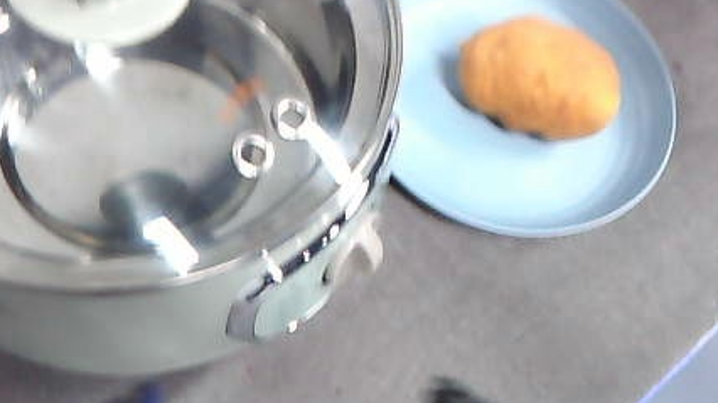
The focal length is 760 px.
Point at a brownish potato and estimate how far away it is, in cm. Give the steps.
Position in the image: (535, 73)
Edge pixels: (461, 56), (619, 98)
Apparent size = √((619 - 461)² + (98 - 56)²) = 163 px
Physical size ≈ 9.2 cm
Depth = focal length · physical size / apparent size = 760 · 9.2 / 163 = 42.9 cm
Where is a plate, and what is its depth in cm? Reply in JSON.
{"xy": [508, 182], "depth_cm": 45.4}
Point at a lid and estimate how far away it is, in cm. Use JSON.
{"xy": [144, 122], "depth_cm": 34.3}
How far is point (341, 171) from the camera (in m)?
0.302
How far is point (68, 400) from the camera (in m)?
0.392
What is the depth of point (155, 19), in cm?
28.3
